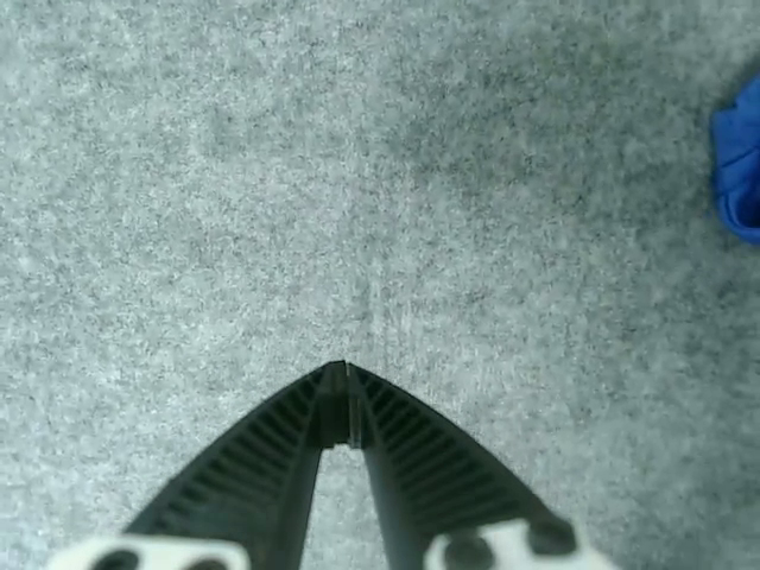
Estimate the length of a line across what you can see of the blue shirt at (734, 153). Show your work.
Physical span ≈ 4.7 cm
Endpoints: (734, 96), (734, 233)
Apparent span = 233 − 96 = 137 px
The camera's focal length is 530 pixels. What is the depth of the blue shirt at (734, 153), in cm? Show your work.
Distance from the camera = focal length × physical span ÷ apparent span = 530 × 4.7 ÷ 137 = 18.2 cm
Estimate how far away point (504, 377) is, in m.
0.215
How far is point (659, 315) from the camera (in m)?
0.206
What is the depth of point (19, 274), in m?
0.219
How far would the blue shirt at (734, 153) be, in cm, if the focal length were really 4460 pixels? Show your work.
Distance from the camera = focal length × physical span ÷ apparent span = 4460 × 4.7 ÷ 137 = 153.0 cm
